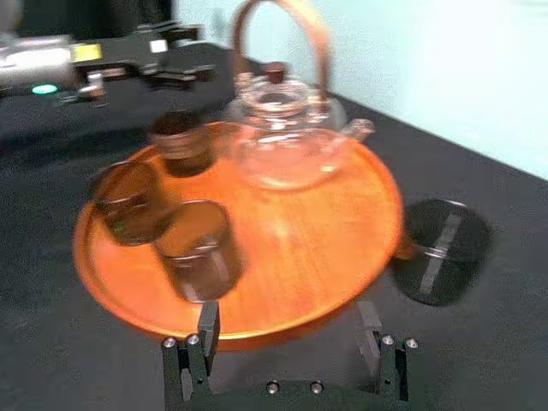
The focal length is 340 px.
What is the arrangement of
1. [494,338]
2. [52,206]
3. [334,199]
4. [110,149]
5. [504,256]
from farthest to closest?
[110,149], [52,206], [334,199], [504,256], [494,338]

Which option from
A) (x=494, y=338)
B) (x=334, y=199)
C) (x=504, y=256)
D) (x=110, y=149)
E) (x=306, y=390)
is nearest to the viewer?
(x=306, y=390)

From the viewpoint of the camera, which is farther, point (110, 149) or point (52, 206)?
point (110, 149)

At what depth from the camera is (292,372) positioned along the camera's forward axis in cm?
23.6

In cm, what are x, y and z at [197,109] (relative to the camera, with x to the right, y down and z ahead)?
(-13.4, -17.3, 57.3)

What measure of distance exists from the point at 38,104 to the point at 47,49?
0.359 metres

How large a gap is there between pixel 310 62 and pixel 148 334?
1.757 ft

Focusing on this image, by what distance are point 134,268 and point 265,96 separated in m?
0.216

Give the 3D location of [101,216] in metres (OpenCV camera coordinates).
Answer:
(-0.162, 0.005, 0.311)

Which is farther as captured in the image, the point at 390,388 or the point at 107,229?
the point at 107,229

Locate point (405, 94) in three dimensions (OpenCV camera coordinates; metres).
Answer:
(0.185, -0.166, 0.479)

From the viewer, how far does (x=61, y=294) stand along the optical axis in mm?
301

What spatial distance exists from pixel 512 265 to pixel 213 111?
462 mm

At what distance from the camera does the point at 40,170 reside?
18.12 inches

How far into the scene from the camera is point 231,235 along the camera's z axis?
26.8cm

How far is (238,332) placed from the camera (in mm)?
240

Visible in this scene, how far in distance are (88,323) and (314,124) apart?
27.3 cm

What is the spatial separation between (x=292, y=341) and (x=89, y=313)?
0.568 ft

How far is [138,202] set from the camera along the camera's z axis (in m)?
0.305

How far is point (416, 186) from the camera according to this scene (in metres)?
0.379

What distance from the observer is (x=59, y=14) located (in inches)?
33.21

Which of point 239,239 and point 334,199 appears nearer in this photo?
point 239,239

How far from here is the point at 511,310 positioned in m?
0.259
